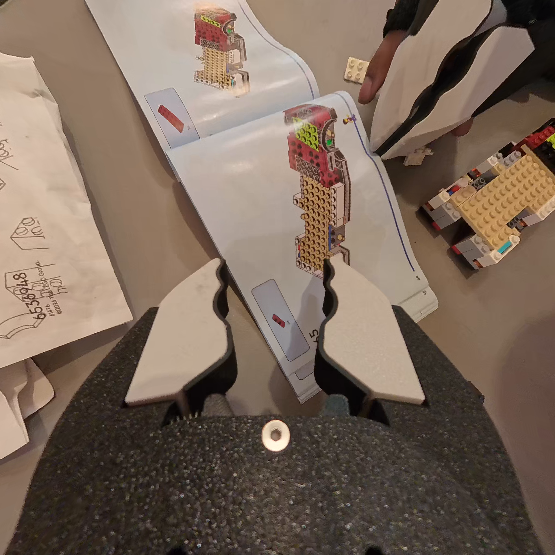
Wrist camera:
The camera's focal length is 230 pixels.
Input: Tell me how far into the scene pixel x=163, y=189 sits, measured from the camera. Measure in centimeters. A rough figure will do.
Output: around 17 cm
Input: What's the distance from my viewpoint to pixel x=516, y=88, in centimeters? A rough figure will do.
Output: around 14 cm
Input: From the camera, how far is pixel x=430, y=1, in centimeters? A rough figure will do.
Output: around 12 cm
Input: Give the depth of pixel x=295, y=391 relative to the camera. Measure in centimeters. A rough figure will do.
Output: around 15 cm
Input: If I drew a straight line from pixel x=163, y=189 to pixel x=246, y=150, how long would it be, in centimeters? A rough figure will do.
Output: around 7 cm
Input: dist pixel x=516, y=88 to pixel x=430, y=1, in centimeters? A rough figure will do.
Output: around 7 cm
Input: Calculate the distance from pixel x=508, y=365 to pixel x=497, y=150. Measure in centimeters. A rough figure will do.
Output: around 20 cm
